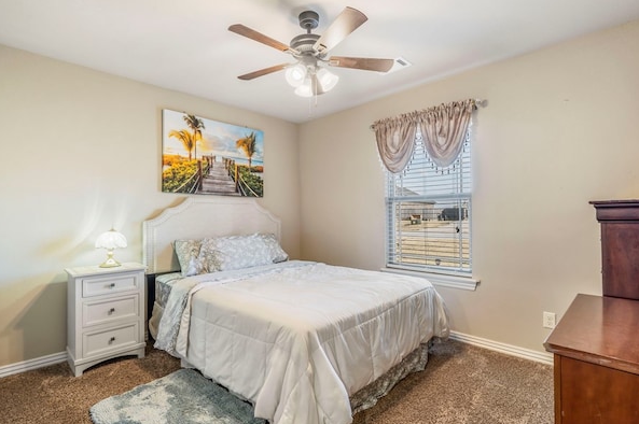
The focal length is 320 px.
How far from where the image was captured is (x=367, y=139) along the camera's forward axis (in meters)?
3.72

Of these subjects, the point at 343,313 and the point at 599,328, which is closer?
the point at 599,328

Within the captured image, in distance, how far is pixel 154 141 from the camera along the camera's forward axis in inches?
126

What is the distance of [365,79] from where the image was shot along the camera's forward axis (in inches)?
122

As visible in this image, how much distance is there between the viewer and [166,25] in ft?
7.19

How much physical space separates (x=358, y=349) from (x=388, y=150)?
2214 mm

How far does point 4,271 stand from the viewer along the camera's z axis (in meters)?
2.42

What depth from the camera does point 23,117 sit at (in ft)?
8.20

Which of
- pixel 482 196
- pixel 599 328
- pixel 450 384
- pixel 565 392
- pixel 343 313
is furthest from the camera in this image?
pixel 482 196

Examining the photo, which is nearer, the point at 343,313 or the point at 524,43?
the point at 343,313

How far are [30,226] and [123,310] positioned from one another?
0.97 metres

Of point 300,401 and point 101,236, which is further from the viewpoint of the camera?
point 101,236

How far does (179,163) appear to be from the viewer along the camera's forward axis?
3.34 metres

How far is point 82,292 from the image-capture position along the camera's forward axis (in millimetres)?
2404

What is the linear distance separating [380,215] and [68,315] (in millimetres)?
3012

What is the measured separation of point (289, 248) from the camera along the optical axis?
14.5 feet

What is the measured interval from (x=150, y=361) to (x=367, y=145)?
2.98 metres

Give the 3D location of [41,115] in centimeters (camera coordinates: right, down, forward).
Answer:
(-224, -78, 258)

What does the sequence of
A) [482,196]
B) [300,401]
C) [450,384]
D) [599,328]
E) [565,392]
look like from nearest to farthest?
[565,392] → [599,328] → [300,401] → [450,384] → [482,196]

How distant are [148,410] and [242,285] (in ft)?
3.06

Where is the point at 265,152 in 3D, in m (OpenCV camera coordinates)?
(-0.69, -0.77, 4.15)

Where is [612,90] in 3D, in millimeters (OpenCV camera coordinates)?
(2071, -857, 2290)

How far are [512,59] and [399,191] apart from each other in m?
1.52
